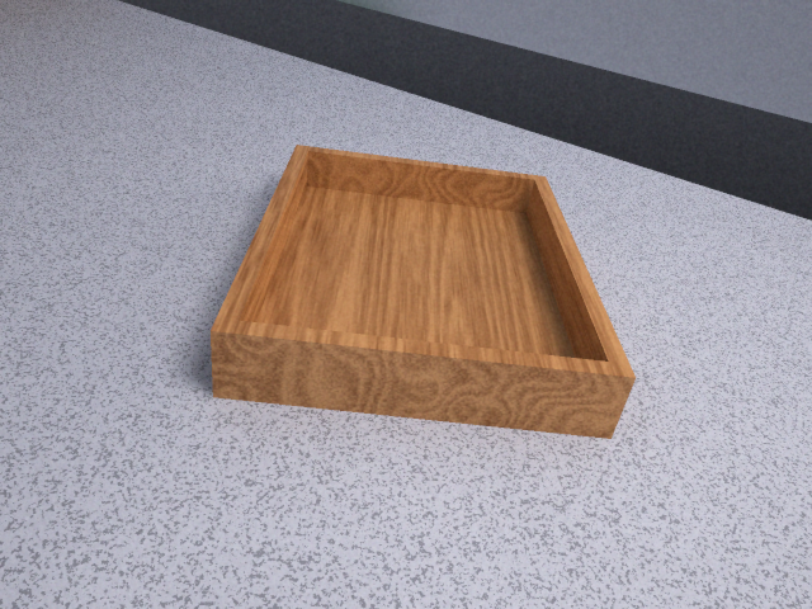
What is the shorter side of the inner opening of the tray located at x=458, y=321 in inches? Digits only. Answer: 5
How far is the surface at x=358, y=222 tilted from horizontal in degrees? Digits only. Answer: 0
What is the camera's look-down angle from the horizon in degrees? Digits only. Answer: 32
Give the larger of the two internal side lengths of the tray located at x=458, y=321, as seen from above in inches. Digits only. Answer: 7
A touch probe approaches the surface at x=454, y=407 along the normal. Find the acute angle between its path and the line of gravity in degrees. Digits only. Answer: 90
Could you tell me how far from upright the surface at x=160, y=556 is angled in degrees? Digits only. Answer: 90
